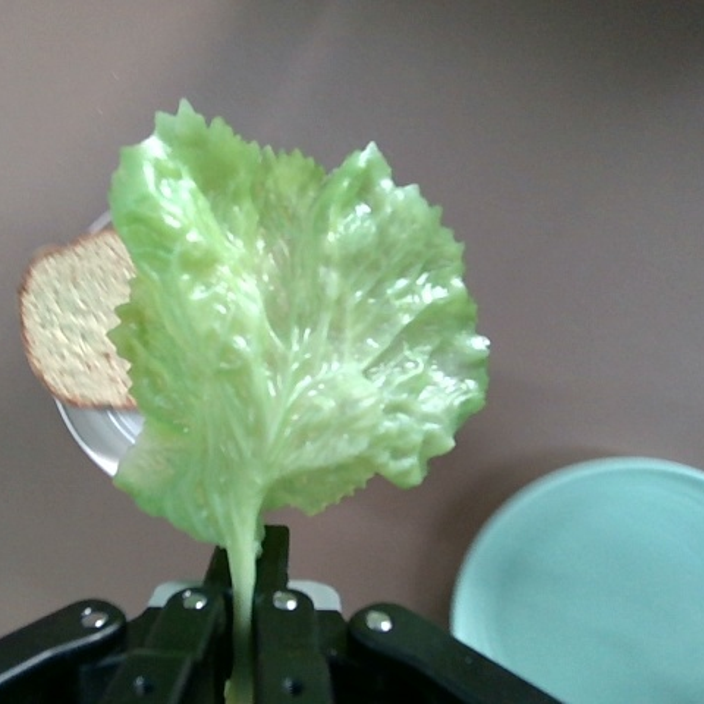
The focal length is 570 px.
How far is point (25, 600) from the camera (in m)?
0.40
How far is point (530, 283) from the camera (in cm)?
34.4
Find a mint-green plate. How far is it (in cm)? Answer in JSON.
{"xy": [607, 585], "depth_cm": 33.5}
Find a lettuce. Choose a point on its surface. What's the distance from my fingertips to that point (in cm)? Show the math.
Where the fingertips would meet: pixel (256, 561), depth ~ 16.4 cm
Lettuce: pixel (305, 351), depth ~ 13.6 cm
Ahead = object depth - fingertip depth = 13.6 - 16.4 = -2.8 cm
Right of the fingertips ~ 1.4 cm
Down from the fingertips ~ -6.1 cm
Distance = sqrt(ahead**2 + right**2 + down**2) = sqrt((-2.8)**2 + 1.4**2 + (-6.1)**2) = 6.9 cm
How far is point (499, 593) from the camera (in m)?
0.34
